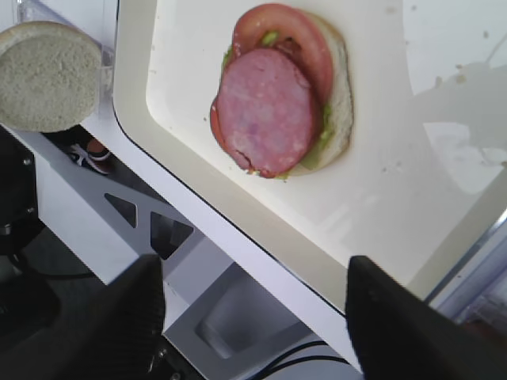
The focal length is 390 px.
how far is the meat patty at x=267, y=108 off the gripper line vertically in the hand cam
=> 0.036 metres up
How should I move, left or right, to get my gripper in line with the cream tray at x=380, y=191?
=> right
How far is it, along the gripper's heading, from the fingertips to the tomato slice at x=276, y=24?
=> around 0.102 metres
Move the jaws to point at the tomato slice at x=276, y=24: how far each way?
=> 0.011 metres to the right, then 0.075 metres up
